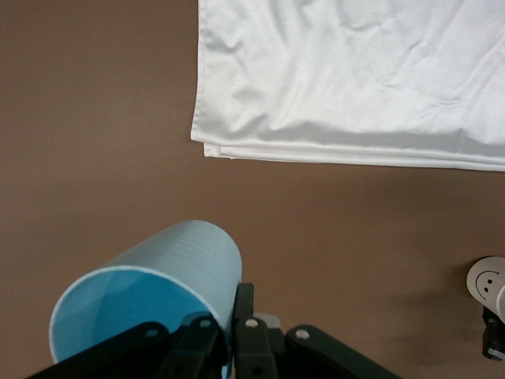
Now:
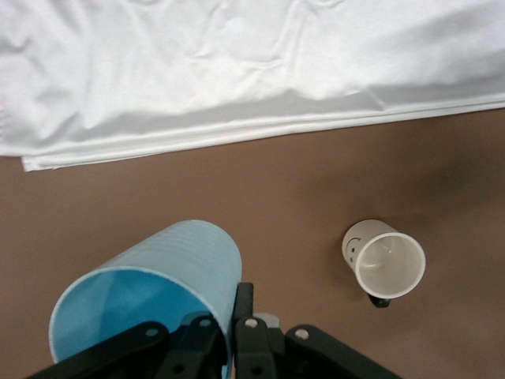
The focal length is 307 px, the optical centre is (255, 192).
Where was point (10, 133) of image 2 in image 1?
[203, 121]
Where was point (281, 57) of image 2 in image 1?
[462, 99]
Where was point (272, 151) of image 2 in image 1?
[429, 179]
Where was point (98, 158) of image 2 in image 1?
[273, 157]
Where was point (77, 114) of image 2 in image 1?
[265, 115]
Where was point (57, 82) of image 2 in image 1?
[255, 84]
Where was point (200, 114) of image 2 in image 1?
[376, 136]
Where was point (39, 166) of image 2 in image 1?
[218, 153]
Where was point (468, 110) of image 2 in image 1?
out of view
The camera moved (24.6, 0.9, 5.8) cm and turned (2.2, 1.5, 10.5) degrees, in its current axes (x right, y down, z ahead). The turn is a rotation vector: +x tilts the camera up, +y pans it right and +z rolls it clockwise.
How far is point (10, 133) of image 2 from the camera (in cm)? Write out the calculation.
Match in image 1: (203, 121)
Lens distortion: small
With the camera's turn undone = (203, 121) rotated by (-2.2, -1.5, -10.5) degrees = (184, 144)
Parallax in x = 184 - 10 = 174 px
Pixels from centre = 184 - 255 = -71 px
Depth = (focal length * move right - pixels from centre * move ahead) / parallax = (307 * 24.6 - (-71) * 5.8) / 174 = (7552.2 - (-411.8)) / 174 = 7964 / 174 = 45.8 cm
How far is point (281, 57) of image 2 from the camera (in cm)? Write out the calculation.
Match in image 1: (462, 99)
Lens distortion: small
With the camera's turn undone = (462, 99) rotated by (-2.2, -1.5, -10.5) degrees = (429, 79)
Parallax in x = 429 - 281 = 148 px
Pixels from centre = 429 - 255 = 174 px
Depth = (focal length * move right - pixels from centre * move ahead) / parallax = (307 * 24.6 - 174 * 5.8) / 148 = (7552.2 - 1009.2) / 148 = 6543 / 148 = 44.2 cm
